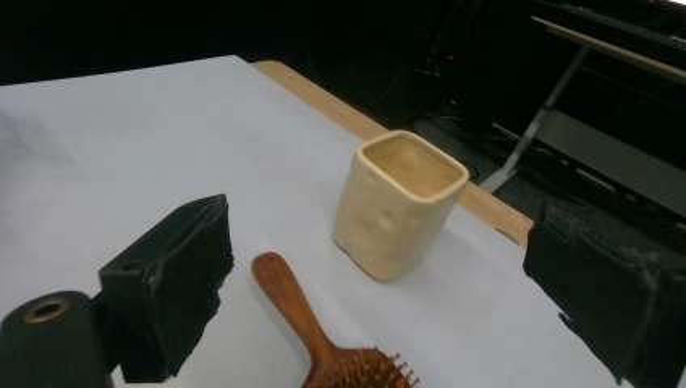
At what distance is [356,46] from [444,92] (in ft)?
1.94

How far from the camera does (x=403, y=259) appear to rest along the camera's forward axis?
0.31 m

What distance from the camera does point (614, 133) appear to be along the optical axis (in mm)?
1396

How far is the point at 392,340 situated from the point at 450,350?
0.05 metres

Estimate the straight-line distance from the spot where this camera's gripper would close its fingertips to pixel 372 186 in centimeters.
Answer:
17.2

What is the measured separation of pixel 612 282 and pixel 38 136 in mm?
500

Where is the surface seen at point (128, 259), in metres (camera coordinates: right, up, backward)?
(-0.039, -0.012, -0.063)

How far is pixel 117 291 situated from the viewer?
60 millimetres

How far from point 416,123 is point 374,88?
0.40 m

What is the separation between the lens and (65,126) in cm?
40.0

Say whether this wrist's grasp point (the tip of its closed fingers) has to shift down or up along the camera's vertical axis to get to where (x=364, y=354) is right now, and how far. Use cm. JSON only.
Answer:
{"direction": "down", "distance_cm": 11.1}

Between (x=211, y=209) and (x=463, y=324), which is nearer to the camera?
(x=211, y=209)

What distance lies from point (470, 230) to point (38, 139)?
493 mm

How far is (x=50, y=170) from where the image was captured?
1.140 ft

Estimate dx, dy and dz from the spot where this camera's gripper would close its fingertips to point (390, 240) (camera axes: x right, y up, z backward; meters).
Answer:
(0.032, -0.029, -0.179)

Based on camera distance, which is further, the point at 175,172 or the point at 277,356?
the point at 175,172

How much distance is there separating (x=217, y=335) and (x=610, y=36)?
4.640 feet

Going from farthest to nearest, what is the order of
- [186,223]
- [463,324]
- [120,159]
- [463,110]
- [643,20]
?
[463,110], [643,20], [120,159], [463,324], [186,223]

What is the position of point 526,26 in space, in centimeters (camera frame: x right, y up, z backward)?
(77.1, 70.1, -145.1)

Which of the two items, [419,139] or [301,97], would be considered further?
[301,97]

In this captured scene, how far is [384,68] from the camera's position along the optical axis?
1593 millimetres

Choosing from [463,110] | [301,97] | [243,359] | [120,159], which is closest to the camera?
[243,359]

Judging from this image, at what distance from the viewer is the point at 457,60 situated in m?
1.76

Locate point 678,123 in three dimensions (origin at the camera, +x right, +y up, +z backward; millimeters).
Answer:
(1219, 258, -1262)

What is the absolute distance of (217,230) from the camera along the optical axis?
84 millimetres

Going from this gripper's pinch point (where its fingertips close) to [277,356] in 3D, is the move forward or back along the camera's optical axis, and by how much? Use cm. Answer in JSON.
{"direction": "forward", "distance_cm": 15.0}

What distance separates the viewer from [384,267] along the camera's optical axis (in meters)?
0.31
